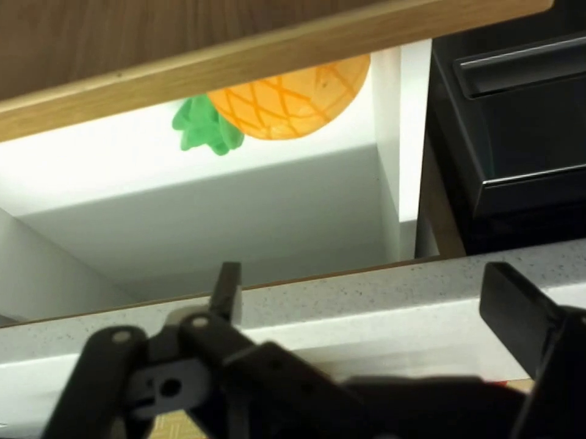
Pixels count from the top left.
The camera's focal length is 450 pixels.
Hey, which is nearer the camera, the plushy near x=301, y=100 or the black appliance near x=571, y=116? the plushy
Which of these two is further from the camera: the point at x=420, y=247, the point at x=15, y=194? the point at x=15, y=194
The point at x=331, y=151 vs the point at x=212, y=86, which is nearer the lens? the point at x=212, y=86
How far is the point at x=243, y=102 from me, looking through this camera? approx. 23.8 cm
